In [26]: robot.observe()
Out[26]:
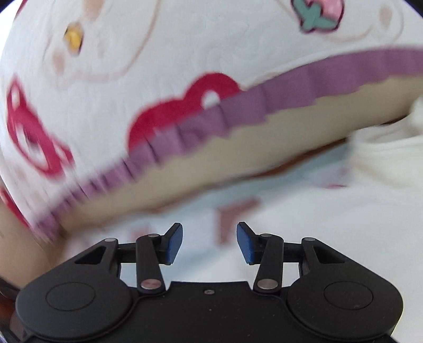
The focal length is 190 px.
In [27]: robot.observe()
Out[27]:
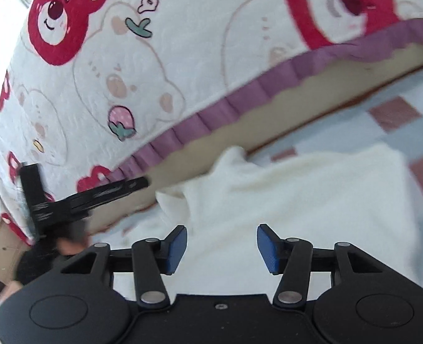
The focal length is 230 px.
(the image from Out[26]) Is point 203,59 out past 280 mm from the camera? no
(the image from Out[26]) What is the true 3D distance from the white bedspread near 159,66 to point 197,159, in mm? Roughly 154 mm in a straight line.
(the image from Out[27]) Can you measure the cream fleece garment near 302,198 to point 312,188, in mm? The distance is about 17 mm.
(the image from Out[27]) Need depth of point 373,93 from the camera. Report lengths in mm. Around 301 mm.
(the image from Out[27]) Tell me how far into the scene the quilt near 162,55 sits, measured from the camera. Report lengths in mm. I'd estimate 323 mm.
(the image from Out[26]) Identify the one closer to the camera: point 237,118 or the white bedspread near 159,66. The nearer one is the white bedspread near 159,66.
